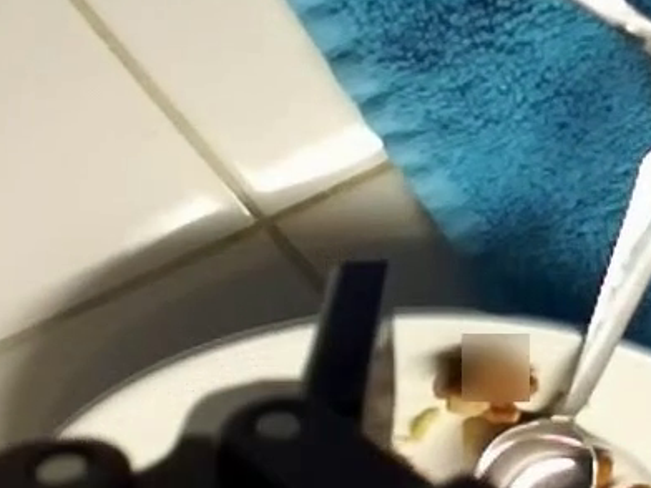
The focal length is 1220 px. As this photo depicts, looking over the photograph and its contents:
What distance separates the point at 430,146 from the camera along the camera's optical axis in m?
0.249

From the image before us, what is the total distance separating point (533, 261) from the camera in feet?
0.888

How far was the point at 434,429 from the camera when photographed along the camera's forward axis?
292 mm

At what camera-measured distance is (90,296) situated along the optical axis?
0.934 ft

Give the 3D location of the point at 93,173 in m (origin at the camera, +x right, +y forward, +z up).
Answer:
(-0.047, 0.262, 0.015)

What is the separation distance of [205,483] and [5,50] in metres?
0.147

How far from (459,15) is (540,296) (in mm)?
78

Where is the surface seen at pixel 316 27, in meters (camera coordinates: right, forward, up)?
(-0.002, 0.234, 0.042)

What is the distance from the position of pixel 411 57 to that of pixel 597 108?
40mm

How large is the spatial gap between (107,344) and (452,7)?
0.395ft

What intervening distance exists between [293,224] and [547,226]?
5.6 centimetres

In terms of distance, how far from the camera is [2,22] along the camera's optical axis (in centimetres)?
23.8

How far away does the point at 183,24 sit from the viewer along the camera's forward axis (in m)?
0.237

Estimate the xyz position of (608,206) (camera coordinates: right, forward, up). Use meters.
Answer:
(0.062, 0.261, 0.008)

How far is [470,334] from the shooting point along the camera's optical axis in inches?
10.24

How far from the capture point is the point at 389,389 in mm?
148

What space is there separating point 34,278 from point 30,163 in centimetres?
3.2

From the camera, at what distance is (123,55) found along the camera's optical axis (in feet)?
0.795
